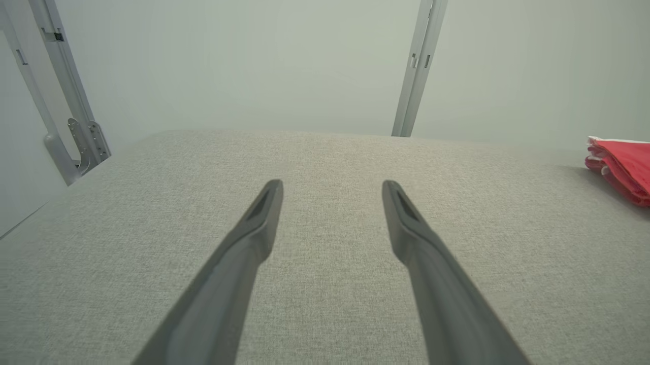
[request] Looking at this photo, what's the depth of the spot at pixel <377, 128>, in mm? A rough figure will do.
[reply] 755 mm
[request] Which is the closer of the two, the spot at pixel <595, 165> or the spot at pixel <323, 173>?
[reply] the spot at pixel <323, 173>
[request] Tell me the distance between the camera and the spot at pixel <541, 103>. In mm, please. A rough figure will do.
[reply] 735 mm
[request] What's the difference between how far the spot at pixel <69, 216> is and how far the spot at pixel <402, 208> is from the camera, in mm? A rough figure will do.
[reply] 144 mm
[request] Can you tell how far the spot at pixel <296, 218> is from the camera, in mm? A rough figure will do.
[reply] 257 mm
[request] In three-dimensional space, how far apart are the spot at pixel <296, 218> and the spot at pixel <402, 208>, in mm? A rough figure will do.
[reply] 178 mm
